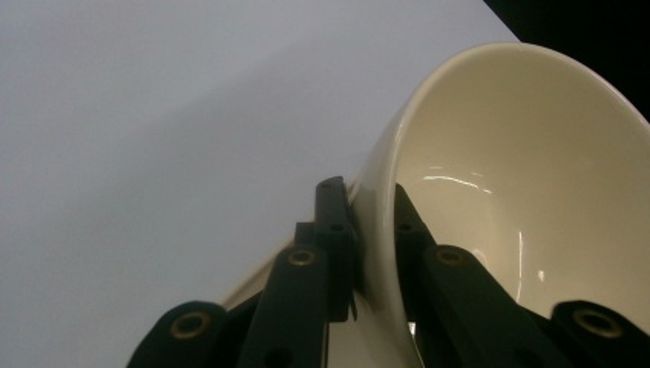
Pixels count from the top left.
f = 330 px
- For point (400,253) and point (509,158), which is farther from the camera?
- Point (509,158)
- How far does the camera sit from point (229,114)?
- 6.4 in
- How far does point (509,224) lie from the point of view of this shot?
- 5.1 in
